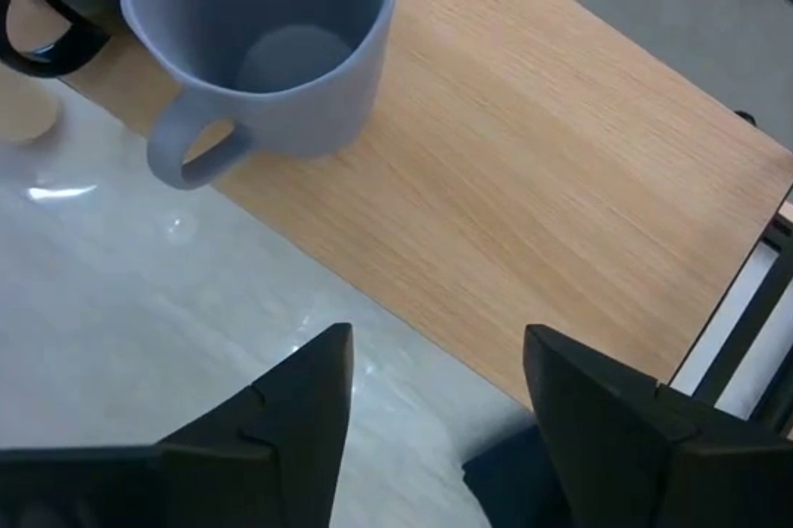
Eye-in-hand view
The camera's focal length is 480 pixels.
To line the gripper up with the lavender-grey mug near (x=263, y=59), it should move 0.081 meters left and 0.067 meters up.
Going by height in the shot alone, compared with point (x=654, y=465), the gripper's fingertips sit higher.
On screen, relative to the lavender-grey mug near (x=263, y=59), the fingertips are lower.
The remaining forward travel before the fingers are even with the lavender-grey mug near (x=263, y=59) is 0.163 meters.
